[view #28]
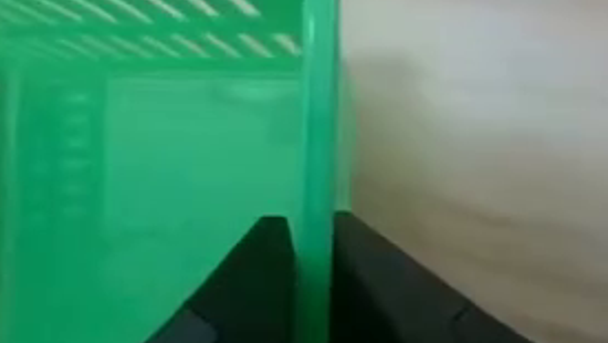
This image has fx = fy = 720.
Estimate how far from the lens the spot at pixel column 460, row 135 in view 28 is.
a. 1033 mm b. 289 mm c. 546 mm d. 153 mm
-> d
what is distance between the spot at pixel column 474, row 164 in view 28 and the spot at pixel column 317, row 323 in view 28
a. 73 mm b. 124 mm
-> a
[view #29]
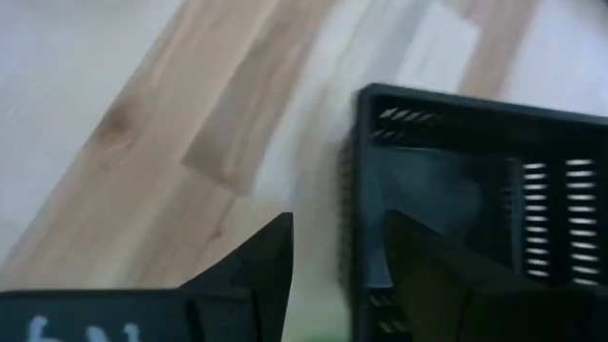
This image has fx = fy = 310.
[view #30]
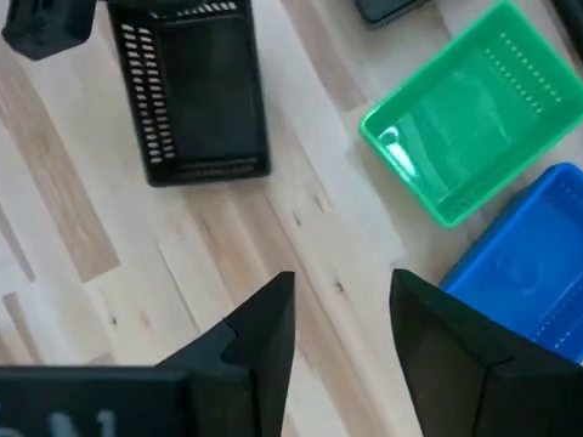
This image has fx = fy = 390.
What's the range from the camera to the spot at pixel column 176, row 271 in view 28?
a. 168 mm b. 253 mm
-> a
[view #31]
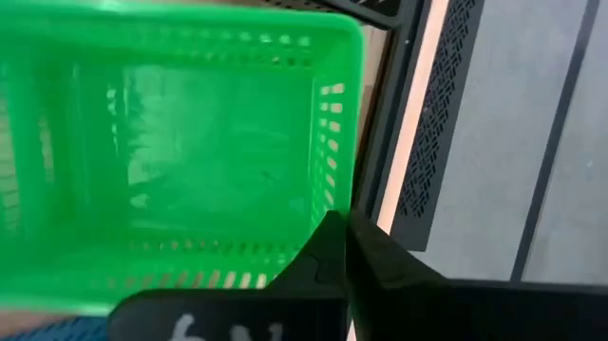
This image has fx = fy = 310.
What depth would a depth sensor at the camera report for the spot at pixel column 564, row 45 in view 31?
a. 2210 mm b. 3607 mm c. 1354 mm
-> c
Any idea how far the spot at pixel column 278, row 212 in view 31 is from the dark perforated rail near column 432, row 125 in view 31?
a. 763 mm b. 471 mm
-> b
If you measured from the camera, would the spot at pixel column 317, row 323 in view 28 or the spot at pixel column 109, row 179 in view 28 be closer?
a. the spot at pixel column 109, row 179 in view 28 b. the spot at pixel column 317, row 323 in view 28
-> b
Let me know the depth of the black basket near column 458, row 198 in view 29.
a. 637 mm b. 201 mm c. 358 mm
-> b
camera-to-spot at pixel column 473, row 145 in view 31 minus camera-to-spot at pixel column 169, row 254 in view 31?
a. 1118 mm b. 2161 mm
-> a
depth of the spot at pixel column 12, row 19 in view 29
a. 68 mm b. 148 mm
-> b
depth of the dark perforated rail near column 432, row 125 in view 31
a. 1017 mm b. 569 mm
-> b
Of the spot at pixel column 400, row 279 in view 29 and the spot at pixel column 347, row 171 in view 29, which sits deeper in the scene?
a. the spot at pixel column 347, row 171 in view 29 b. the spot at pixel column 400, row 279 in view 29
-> a
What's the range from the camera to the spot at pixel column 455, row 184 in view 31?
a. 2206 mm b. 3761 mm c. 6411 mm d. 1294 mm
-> d
